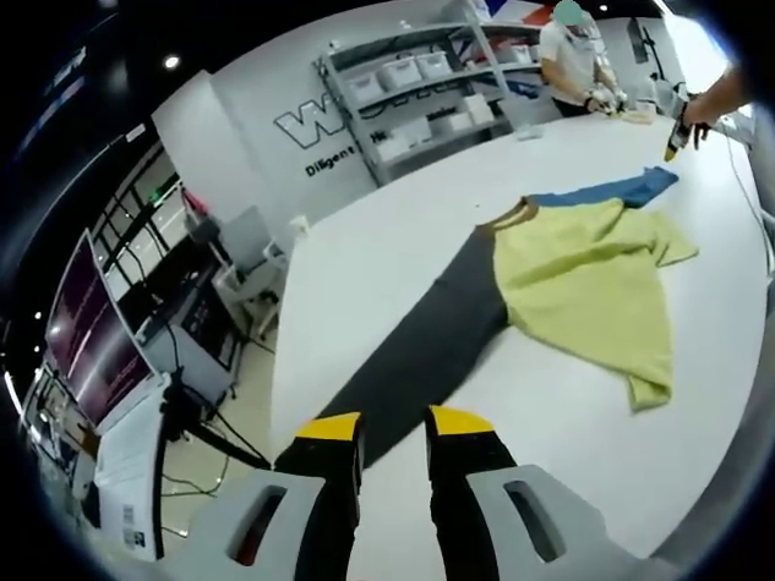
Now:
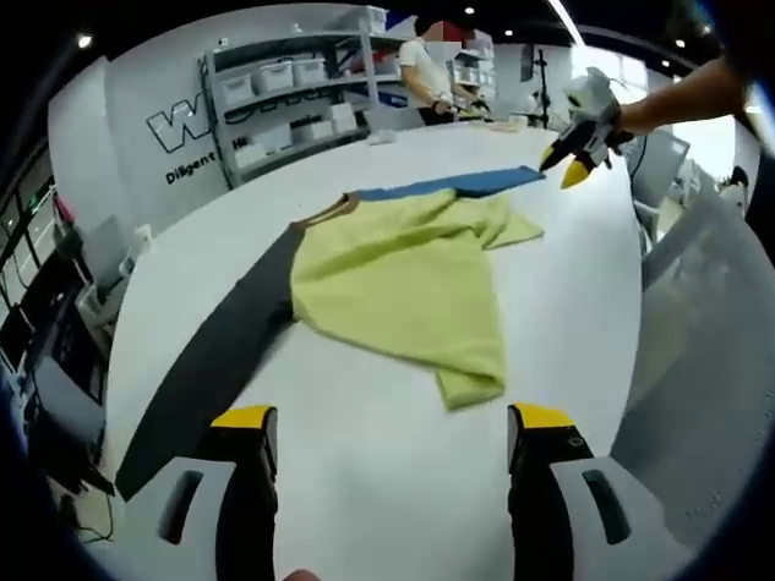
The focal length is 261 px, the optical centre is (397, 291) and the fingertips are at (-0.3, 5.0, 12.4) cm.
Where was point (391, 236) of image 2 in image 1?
[584, 250]
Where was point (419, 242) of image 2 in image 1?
[606, 257]
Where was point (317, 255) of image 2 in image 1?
[517, 262]
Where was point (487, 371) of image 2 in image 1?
[663, 381]
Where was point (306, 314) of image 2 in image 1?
[520, 320]
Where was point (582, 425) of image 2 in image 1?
out of view
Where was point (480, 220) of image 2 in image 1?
[652, 238]
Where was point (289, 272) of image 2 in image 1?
[493, 276]
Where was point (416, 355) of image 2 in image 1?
[614, 364]
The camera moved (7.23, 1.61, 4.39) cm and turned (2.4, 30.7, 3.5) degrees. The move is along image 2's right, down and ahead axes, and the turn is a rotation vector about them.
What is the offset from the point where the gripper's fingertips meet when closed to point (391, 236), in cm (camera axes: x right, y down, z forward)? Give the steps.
Match in image 1: (584, 250)
Lens distortion: too large to triangulate
Depth by eye ~ 30.6 cm
Right of the camera ~ -0.7 cm
Down from the camera ~ -6.6 cm
From the fingertips = (right, down, depth) - fingertips = (-0.7, -6.6, 30.6) - (-0.3, 5.0, 12.4) = (-0.4, -11.6, 18.2) cm
Between the fingers? no
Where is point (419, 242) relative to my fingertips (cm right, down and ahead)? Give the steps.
Match in image 1: (606, 257)
Lens distortion: too large to triangulate
Depth by eye ~ 30.7 cm
Right of the camera ~ 2.7 cm
Down from the camera ~ -5.9 cm
From the fingertips = (right, down, depth) - fingertips = (2.7, -5.9, 30.7) - (-0.3, 5.0, 12.4) = (3.0, -10.9, 18.3) cm
Between the fingers? no
